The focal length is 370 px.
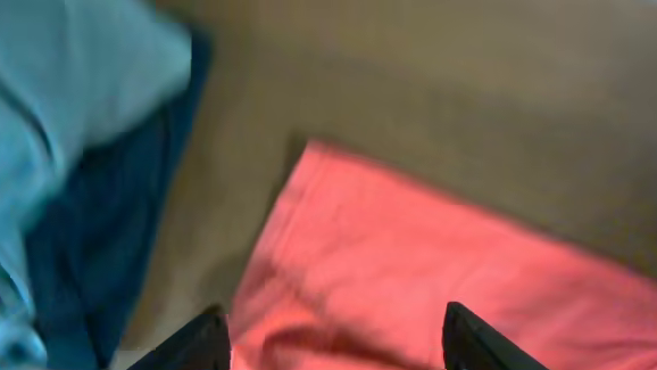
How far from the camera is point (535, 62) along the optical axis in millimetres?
308

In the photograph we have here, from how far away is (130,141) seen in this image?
0.702 ft

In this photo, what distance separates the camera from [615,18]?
323mm

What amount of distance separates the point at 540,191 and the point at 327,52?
0.202 meters

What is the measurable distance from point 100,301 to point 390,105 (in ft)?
0.772

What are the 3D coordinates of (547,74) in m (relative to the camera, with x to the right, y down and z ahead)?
(0.185, -0.093, 0.307)

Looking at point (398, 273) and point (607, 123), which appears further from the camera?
point (607, 123)

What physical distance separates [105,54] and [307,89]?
13.4 centimetres

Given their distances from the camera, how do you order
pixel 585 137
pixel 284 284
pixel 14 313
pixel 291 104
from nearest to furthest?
1. pixel 14 313
2. pixel 284 284
3. pixel 291 104
4. pixel 585 137

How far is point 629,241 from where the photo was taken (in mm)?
291

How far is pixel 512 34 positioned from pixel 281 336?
304 mm

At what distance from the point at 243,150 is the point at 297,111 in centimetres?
5.0

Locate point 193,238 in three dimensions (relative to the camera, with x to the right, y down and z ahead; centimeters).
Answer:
(-9.3, 3.7, 25.6)

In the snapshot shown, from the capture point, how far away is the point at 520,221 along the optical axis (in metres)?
0.284

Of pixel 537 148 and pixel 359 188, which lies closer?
pixel 359 188

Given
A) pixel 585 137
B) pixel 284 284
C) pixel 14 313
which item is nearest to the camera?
pixel 14 313

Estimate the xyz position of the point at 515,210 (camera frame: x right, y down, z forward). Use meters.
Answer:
(0.147, 0.020, 0.285)

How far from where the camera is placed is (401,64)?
29.5 cm

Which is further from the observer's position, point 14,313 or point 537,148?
point 537,148

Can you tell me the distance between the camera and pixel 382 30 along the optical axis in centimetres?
29.8

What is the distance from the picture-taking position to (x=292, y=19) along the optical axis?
0.291 m

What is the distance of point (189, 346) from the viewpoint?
0.071 metres

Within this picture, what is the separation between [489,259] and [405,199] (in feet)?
0.261
